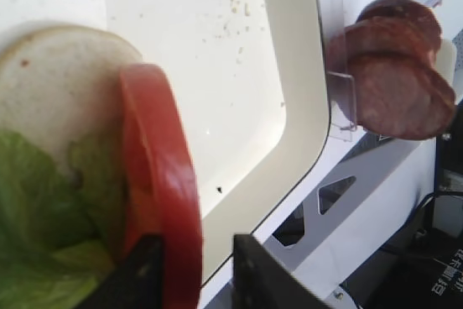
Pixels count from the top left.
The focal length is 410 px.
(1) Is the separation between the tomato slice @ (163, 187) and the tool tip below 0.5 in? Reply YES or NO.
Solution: NO
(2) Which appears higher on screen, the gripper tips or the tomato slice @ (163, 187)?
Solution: the tomato slice @ (163, 187)
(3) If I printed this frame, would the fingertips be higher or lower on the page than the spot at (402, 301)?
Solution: higher
